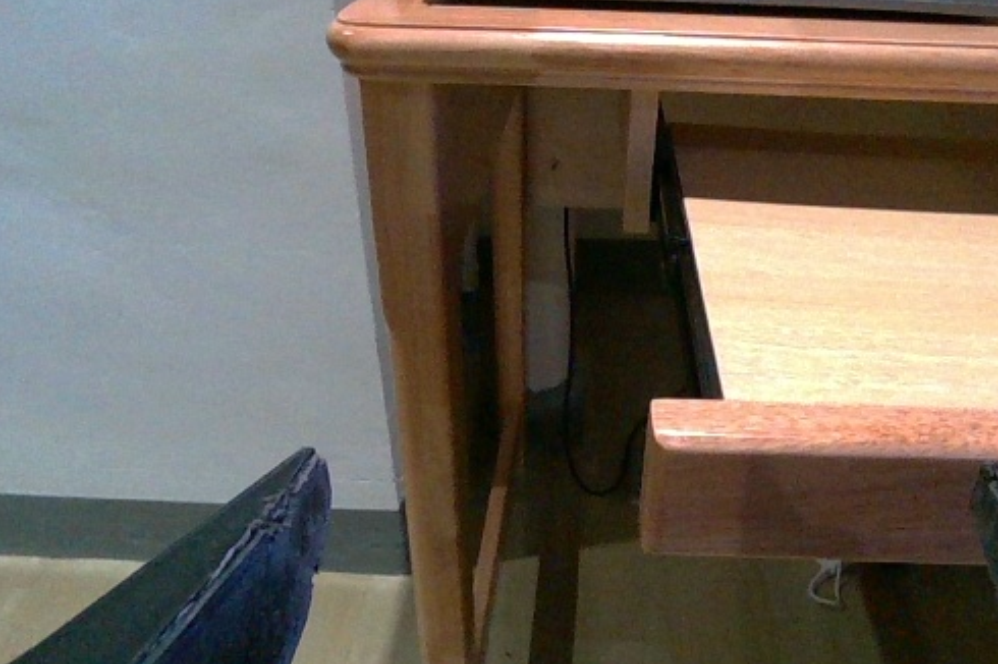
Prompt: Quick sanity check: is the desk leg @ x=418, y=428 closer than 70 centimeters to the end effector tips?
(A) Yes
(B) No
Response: A

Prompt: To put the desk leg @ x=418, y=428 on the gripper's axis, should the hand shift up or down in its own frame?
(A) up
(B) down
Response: B

